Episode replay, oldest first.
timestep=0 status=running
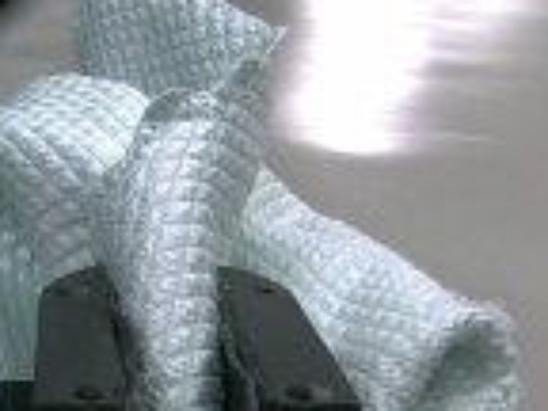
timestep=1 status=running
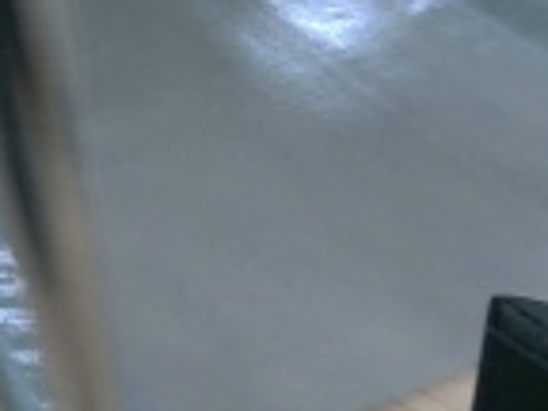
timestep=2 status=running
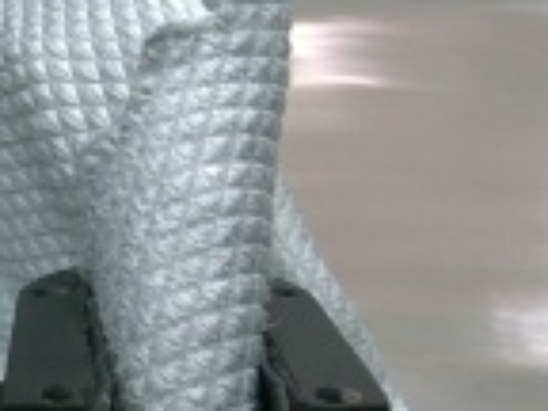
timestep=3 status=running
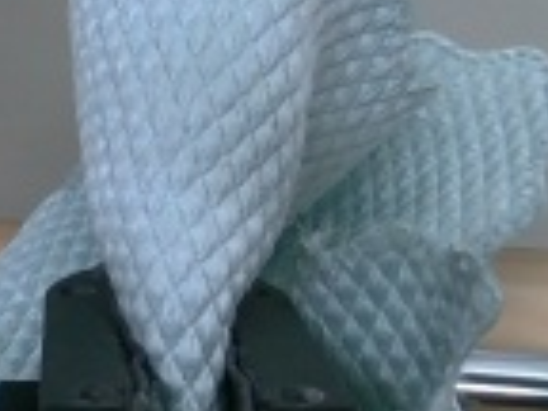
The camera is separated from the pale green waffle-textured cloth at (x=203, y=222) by 84 millimetres.
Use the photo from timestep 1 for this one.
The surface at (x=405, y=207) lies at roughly 276 millimetres from the camera.
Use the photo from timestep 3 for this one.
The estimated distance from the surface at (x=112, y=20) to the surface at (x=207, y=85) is 13 millimetres.
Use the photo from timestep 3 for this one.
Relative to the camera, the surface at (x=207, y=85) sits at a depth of 85 millimetres.
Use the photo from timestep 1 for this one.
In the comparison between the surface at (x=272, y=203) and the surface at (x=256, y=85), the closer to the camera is the surface at (x=272, y=203).
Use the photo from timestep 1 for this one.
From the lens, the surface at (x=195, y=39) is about 357 millimetres away.
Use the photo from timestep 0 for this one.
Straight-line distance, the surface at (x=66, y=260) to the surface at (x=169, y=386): 40 millimetres.
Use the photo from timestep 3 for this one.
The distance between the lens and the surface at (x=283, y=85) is 86 millimetres.
